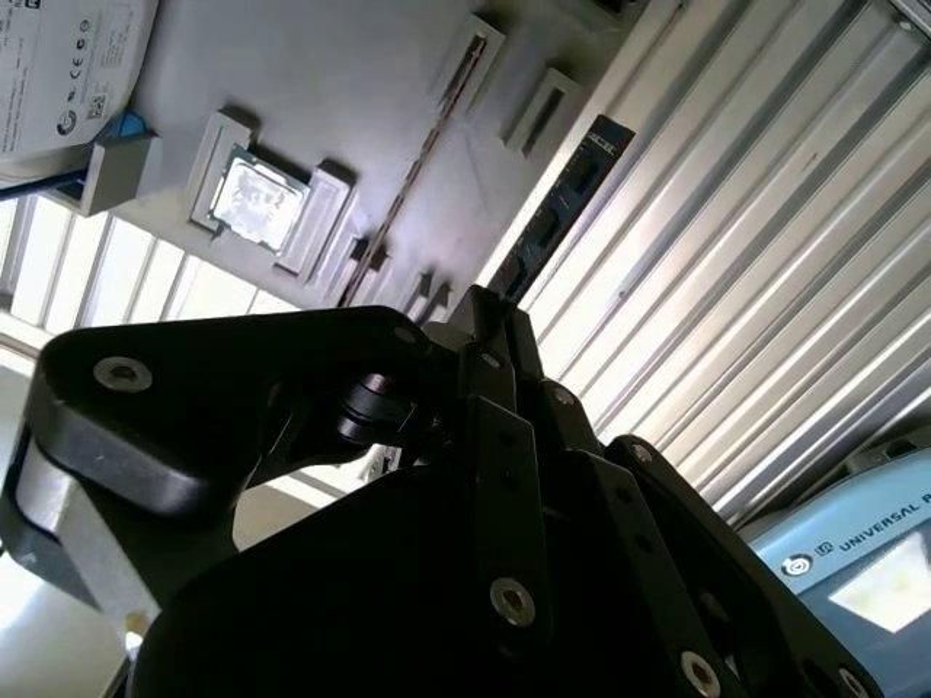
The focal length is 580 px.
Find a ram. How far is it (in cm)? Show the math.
Position in the image: (566, 217)
Edge pixels: (503, 294), (617, 124)
Size in pixels = √((617 − 503)² + (294 − 124)²) = 205 px
True size ≈ 5.1 cm
Distance from the camera = focal length × true size / size in pixels = 580 × 5.1 / 205 = 14.4 cm
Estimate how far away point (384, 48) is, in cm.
23.6
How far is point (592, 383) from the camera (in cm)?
31.7
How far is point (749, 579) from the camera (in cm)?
8.9
